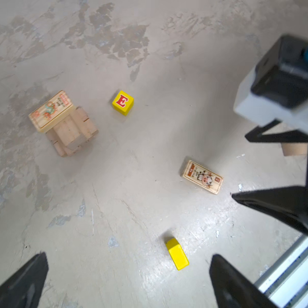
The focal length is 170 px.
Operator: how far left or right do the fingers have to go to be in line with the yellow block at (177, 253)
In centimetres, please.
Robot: 7.1 cm to the right, roughly.
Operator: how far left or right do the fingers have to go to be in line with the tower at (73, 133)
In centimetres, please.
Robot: 7.8 cm to the left, roughly.
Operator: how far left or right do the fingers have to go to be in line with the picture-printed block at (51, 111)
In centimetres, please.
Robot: 10.5 cm to the left, roughly.
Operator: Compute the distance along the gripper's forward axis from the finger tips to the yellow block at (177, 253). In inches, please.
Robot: That'd be 3.8 in.
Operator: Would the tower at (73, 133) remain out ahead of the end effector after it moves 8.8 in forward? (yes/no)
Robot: no
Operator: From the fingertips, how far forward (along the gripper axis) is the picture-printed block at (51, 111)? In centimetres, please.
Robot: Roughly 17.9 cm ahead of the tips.
